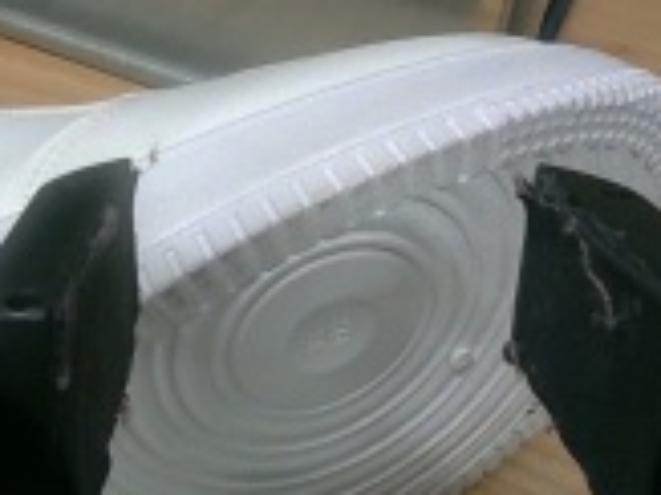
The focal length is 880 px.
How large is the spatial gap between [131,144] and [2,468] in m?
0.084

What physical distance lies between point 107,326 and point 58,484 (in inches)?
0.67

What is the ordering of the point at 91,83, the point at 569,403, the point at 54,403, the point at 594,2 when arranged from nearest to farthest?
the point at 54,403 < the point at 569,403 < the point at 91,83 < the point at 594,2

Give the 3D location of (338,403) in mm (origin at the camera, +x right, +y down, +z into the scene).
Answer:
(1, 28, 165)

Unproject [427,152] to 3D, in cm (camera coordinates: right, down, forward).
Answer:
(1.5, -1.5, 14.0)

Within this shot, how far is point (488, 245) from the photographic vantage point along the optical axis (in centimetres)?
15.9

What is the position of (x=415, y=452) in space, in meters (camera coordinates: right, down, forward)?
(0.017, 0.042, 0.187)

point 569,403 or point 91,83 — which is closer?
point 569,403

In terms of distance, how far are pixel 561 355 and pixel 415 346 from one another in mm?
70

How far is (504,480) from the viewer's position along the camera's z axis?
219 mm

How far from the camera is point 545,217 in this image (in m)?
0.101

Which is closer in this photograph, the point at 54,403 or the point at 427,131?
the point at 54,403

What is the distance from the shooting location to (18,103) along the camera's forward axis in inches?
11.41

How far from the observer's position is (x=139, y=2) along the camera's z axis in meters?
0.317

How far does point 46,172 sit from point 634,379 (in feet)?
0.345

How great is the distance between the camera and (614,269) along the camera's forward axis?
0.284 ft

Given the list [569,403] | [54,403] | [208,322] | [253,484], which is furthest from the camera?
[253,484]

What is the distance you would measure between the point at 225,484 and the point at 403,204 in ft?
0.208

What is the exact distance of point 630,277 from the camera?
8.4 cm

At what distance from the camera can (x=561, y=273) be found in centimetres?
9.7

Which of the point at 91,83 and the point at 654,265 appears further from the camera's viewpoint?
the point at 91,83

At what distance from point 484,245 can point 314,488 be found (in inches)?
2.35

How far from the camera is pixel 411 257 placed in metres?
0.151
